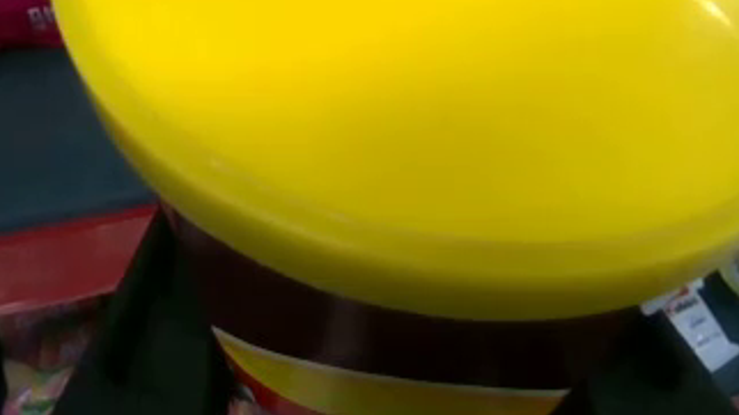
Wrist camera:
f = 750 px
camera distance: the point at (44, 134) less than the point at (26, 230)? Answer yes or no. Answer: no
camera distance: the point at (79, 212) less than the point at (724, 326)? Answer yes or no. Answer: yes
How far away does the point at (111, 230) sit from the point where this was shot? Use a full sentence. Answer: Judging by eye, the point at (111, 230) is 0.352 meters from the camera.
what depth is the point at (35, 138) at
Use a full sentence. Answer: The range from the camera to the point at (35, 138) is 0.399 meters.
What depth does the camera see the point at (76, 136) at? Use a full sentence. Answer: The camera's distance to the point at (76, 136) comes out to 0.400 meters.
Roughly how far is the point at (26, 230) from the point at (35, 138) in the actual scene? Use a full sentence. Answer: The 3D distance between the point at (26, 230) and the point at (35, 138) comes to 0.076 meters.
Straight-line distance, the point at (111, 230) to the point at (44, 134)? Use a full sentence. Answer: The vector from the point at (111, 230) to the point at (44, 134) has a length of 0.093 meters.
